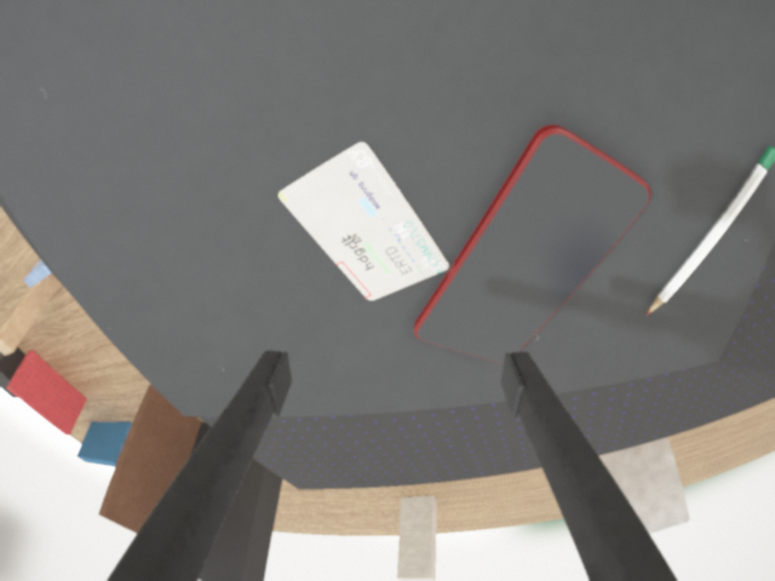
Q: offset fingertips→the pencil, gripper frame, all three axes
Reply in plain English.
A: 7.5 inches right, 1.1 inches up and 3.5 inches forward from the fingertips.
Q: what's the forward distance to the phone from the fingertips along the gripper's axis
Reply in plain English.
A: 3.8 inches or so.
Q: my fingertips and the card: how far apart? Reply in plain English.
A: Something like 4.2 inches.
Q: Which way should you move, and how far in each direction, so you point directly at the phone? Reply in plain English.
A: Correction is 2.8 inches right and 0.3 inches up.
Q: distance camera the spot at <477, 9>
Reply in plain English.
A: Estimated at 5.0 inches.
